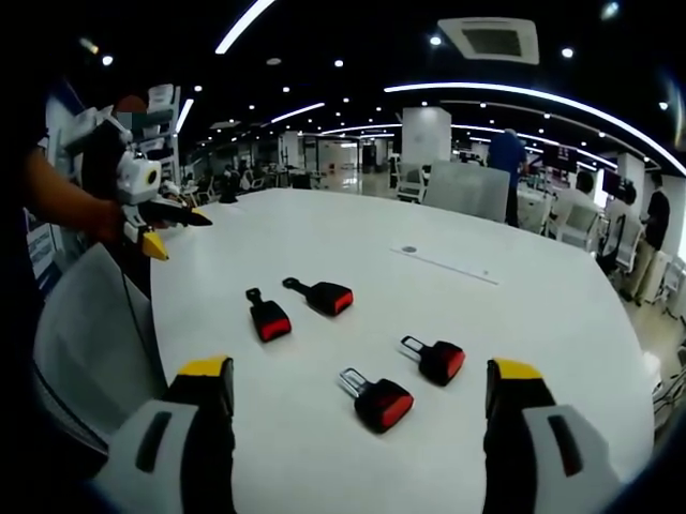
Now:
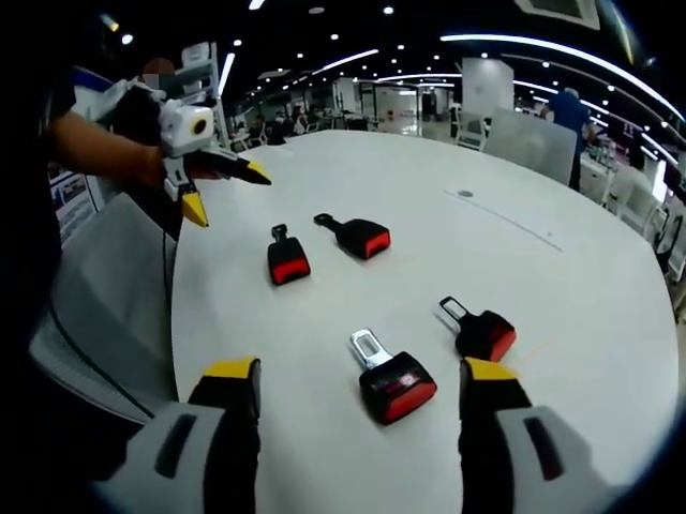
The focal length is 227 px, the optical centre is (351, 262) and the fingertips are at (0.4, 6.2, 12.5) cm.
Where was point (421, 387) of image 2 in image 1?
[403, 400]
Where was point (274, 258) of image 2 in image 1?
[260, 319]
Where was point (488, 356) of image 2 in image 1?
[446, 373]
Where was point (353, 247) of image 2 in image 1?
[322, 306]
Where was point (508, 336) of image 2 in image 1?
[458, 356]
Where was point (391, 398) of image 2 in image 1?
[383, 409]
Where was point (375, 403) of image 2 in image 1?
[370, 417]
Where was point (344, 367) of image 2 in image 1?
[337, 398]
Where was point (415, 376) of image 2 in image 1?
[397, 393]
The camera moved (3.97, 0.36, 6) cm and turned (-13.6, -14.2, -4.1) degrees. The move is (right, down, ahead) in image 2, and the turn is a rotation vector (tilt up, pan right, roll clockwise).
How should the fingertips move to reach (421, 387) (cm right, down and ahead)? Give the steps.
Same point in image 1: (403, 400)
Lens distortion: too large to triangulate
Depth by eye ≈ 13.9 cm
Right of the camera ≈ 5.0 cm
Down from the camera ≈ 8.9 cm
From the fingertips = (right, down, depth) − fingertips = (5.0, 8.9, 13.9) − (0.4, 6.2, 12.5) = (4.6, 2.7, 1.4) cm
Between the fingers? no
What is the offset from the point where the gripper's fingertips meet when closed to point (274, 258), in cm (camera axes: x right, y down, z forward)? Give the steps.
Same point in image 1: (260, 319)
Lens distortion: too large to triangulate
Depth by eye ≈ 26.4 cm
Right of the camera ≈ -9.3 cm
Down from the camera ≈ -0.5 cm
From the fingertips = (right, down, depth) − fingertips = (-9.3, -0.5, 26.4) − (0.4, 6.2, 12.5) = (-9.7, -6.7, 13.9) cm
Between the fingers? no
